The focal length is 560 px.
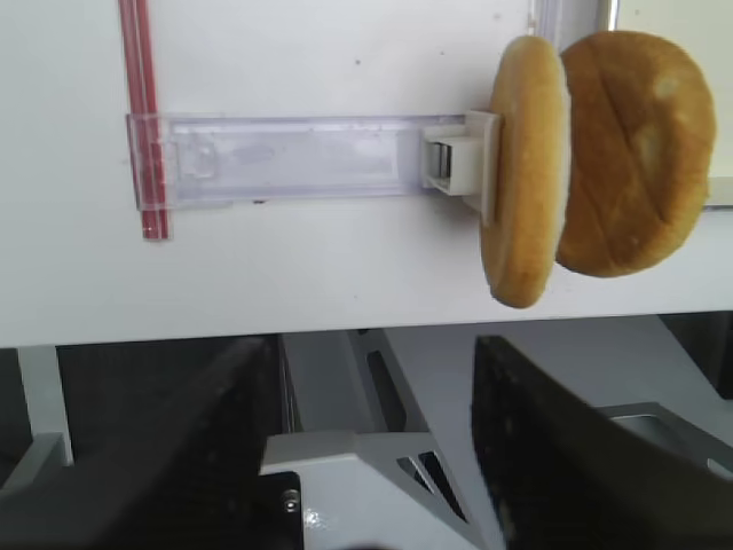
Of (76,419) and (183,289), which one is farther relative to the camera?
(76,419)

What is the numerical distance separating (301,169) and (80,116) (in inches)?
3.52

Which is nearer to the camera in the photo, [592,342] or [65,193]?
[65,193]

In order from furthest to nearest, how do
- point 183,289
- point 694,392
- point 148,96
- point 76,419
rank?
point 76,419 > point 694,392 > point 183,289 > point 148,96

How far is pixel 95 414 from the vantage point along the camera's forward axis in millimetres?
1052

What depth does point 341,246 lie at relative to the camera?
256mm

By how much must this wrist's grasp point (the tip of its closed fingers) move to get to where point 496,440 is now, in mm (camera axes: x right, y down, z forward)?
(22, 7, -18)

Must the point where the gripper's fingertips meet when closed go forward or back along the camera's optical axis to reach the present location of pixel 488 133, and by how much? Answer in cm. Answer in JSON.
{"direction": "forward", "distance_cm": 7.7}

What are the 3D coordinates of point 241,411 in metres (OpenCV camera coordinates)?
(-0.022, 0.028, 0.098)

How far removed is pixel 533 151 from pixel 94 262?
18.7 centimetres

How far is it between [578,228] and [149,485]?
180 mm

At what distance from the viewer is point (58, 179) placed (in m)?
0.23

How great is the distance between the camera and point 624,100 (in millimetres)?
184

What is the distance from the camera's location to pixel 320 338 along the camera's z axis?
798mm

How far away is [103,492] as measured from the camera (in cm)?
6.4

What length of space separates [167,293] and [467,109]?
156 millimetres

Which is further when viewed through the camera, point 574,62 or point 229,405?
point 574,62

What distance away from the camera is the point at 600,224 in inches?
7.81

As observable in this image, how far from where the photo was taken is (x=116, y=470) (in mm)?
69

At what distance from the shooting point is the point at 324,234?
0.831 feet

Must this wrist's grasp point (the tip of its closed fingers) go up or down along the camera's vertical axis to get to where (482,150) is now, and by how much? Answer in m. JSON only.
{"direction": "up", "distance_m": 0.063}

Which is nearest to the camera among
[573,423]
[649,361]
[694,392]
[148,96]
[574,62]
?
[573,423]

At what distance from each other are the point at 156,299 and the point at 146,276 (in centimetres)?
1.1

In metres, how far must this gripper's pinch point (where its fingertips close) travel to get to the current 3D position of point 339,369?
0.63

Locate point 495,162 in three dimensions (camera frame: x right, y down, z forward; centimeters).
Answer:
(4.4, -3.0, 19.5)

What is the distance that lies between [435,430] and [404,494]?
214 millimetres

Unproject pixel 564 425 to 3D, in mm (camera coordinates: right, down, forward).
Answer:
(28, 25, 81)
